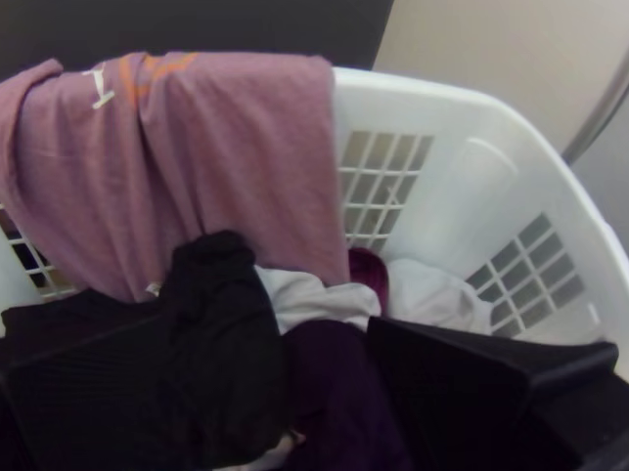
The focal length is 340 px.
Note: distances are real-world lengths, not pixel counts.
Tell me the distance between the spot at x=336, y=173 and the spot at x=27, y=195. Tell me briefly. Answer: About 21 centimeters.
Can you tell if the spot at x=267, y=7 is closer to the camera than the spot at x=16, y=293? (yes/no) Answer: no
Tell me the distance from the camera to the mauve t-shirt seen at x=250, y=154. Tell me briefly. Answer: I'd estimate 20 centimeters.
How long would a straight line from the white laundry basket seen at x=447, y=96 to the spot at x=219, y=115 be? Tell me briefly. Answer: Around 17 centimeters.
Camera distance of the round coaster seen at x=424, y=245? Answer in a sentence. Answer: I'd need a view that shows the round coaster, and this one doesn't.
